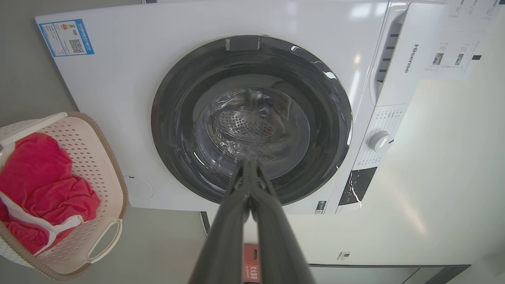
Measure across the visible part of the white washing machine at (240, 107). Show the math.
Actual size ≈ 83.2 cm
Edges: (78, 107), (406, 107)
Size in pixels = 406 - 78 = 328 px
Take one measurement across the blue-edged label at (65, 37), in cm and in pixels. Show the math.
Actual size ≈ 7.2 cm
Edges: (64, 21), (68, 56)
Size in pixels = √((68 - 64)² + (56 - 21)²) = 35 px
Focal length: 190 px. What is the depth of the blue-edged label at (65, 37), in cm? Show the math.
Distance from the camera = focal length · actual size / size in pixels = 190 · 7.2 / 35 = 39.1 cm
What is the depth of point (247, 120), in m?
0.519
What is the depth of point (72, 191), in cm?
42.6
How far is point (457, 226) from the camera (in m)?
1.108
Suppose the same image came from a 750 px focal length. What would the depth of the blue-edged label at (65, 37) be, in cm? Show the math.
Distance from the camera = focal length · actual size / size in pixels = 750 · 7.2 / 35 = 154.3 cm
